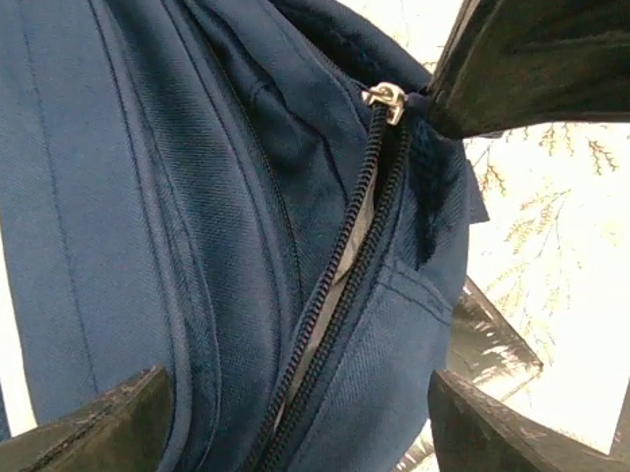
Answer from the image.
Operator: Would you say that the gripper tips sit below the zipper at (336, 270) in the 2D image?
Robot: Yes.
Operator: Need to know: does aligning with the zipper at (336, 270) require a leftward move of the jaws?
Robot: no
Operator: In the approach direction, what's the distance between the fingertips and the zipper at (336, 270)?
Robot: The zipper at (336, 270) lies ahead of the gripper tips, along the gripper axis, by 0.8 inches.
